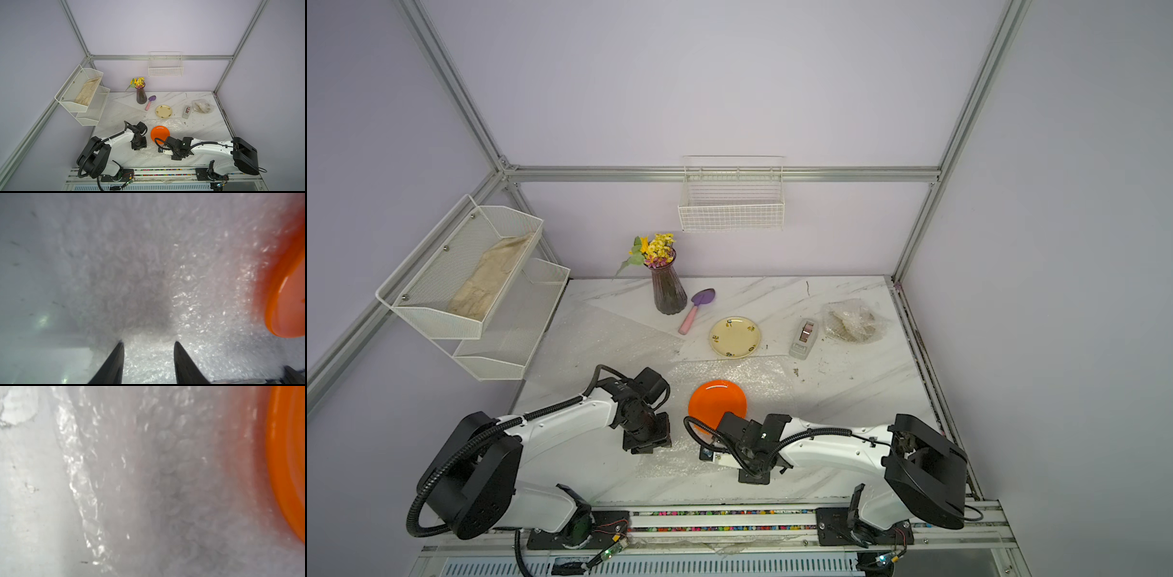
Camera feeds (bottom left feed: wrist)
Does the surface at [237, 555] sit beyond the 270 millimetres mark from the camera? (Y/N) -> N
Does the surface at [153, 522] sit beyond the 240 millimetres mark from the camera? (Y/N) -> N
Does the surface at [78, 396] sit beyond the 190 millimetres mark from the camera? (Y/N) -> N
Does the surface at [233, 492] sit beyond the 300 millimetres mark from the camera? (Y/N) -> N
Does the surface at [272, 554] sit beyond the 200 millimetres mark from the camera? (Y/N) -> N
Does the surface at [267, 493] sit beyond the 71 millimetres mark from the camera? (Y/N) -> Y
